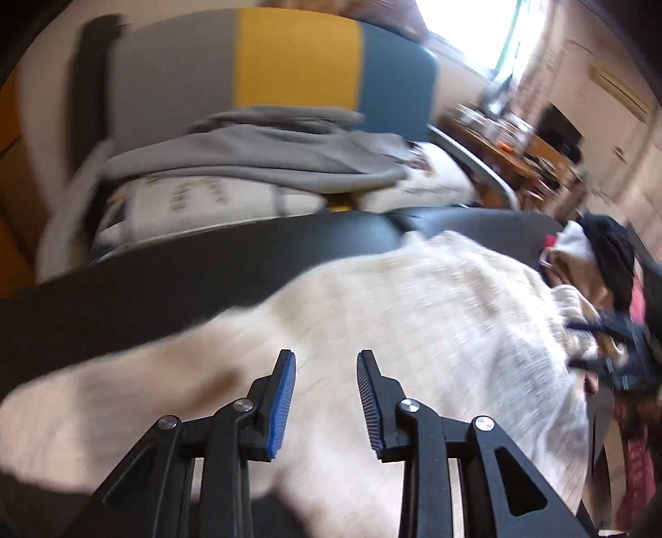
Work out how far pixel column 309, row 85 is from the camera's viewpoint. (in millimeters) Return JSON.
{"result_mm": 557}

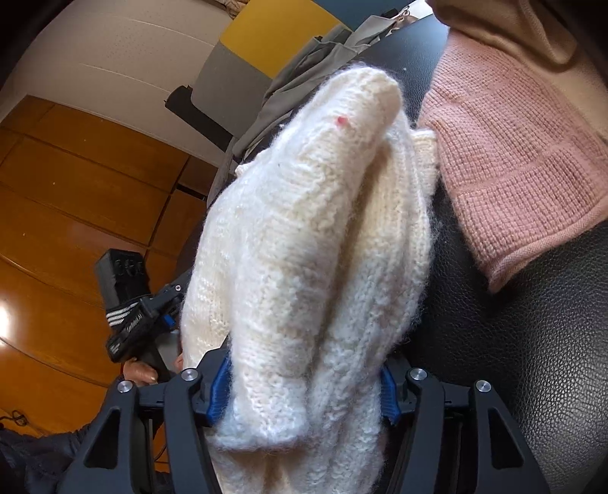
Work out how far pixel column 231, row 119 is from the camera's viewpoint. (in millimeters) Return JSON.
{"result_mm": 943}

